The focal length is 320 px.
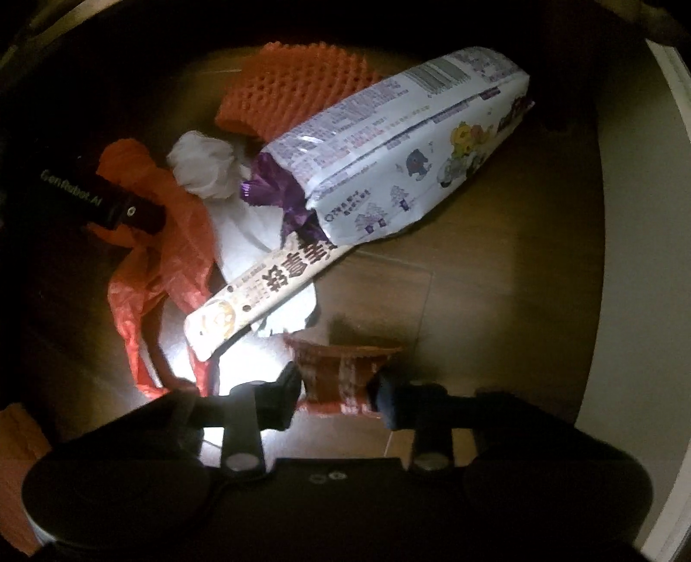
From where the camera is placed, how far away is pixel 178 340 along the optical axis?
0.177 metres

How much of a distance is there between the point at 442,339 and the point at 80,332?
258mm

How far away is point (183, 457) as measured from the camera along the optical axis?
0.055 meters

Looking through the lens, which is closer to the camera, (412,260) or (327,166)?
(327,166)

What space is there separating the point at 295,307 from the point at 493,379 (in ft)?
0.363

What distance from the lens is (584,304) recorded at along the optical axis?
0.145 metres

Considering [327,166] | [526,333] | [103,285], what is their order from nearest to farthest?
[327,166] → [526,333] → [103,285]

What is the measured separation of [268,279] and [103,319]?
0.142 m

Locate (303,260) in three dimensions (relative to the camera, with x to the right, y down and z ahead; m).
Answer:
(-0.013, -0.016, 0.157)

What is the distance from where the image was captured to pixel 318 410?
12.4 centimetres

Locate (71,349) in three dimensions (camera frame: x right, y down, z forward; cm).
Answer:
(-21.2, 4.6, 19.6)

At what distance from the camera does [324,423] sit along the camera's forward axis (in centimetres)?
16.1

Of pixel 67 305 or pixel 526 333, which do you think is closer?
pixel 526 333

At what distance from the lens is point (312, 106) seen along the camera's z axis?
150 millimetres

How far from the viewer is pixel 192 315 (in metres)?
0.164

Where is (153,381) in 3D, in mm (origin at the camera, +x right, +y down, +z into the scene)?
(-112, 55, 175)

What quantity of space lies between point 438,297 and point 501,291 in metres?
0.036

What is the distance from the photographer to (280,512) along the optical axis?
4.4 centimetres

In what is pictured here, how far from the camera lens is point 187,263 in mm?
164

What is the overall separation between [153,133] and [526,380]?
0.299 m

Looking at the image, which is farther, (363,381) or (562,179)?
(562,179)

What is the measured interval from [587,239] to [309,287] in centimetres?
17.2

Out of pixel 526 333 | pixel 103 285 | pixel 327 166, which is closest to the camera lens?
pixel 327 166
